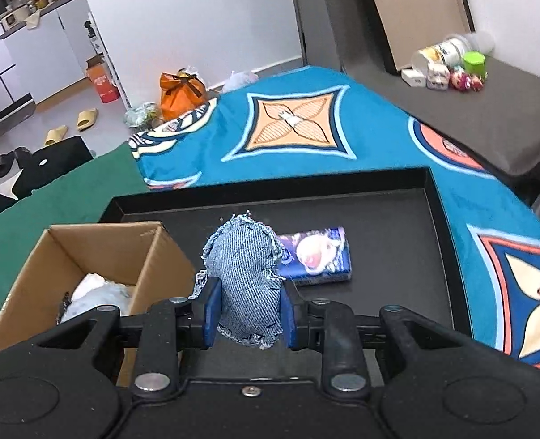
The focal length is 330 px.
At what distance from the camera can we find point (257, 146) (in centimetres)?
47.8

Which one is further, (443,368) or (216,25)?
(216,25)

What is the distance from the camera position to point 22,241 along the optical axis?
44.6 cm

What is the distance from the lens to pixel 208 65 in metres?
1.423

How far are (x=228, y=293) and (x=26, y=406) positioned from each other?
92mm

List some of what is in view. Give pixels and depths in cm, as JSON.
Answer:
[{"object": "purple printed tissue pack", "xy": [316, 255], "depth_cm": 30.3}, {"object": "shallow black tray", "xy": [412, 218], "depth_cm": 33.2}]

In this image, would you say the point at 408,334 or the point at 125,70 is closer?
the point at 408,334

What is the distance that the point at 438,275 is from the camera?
28.4cm

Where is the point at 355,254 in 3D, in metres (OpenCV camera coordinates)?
(0.085, 0.035, 0.321)

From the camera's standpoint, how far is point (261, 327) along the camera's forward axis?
0.423 feet

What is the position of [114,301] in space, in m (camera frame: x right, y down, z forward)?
(-0.128, 0.069, 0.250)

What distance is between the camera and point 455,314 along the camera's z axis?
24.9cm

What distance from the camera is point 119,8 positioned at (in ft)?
3.541

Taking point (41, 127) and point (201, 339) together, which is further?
point (41, 127)

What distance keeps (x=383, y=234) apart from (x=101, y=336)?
30.1 centimetres

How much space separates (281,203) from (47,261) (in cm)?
26.9

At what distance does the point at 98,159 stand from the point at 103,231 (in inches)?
13.40

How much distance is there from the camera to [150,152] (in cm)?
52.4
